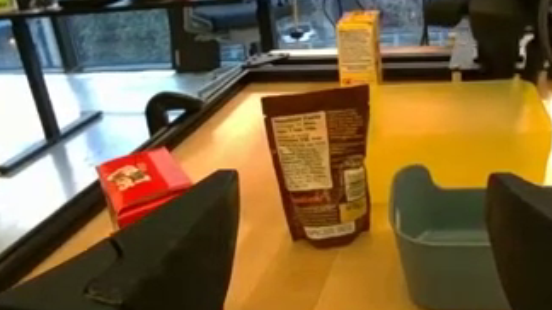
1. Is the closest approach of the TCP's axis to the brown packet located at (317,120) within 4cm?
No
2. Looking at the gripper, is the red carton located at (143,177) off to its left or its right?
Left
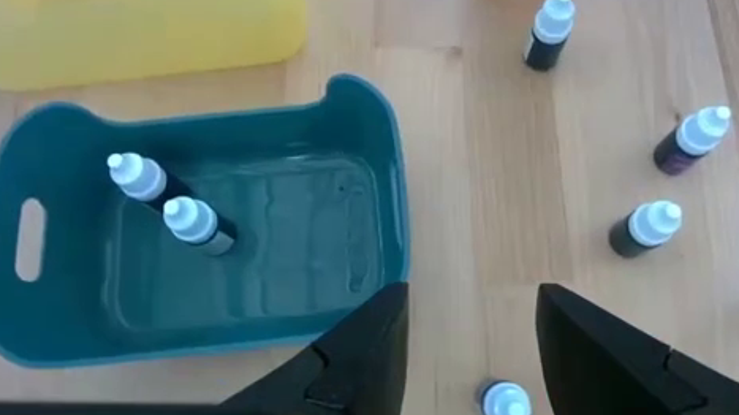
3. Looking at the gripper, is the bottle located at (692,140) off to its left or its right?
Right
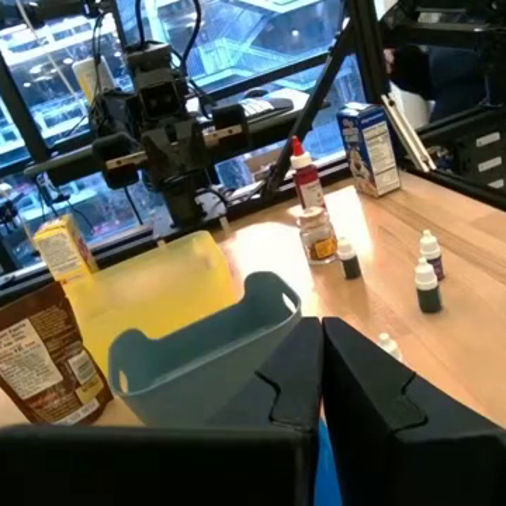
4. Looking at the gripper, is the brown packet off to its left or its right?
Left
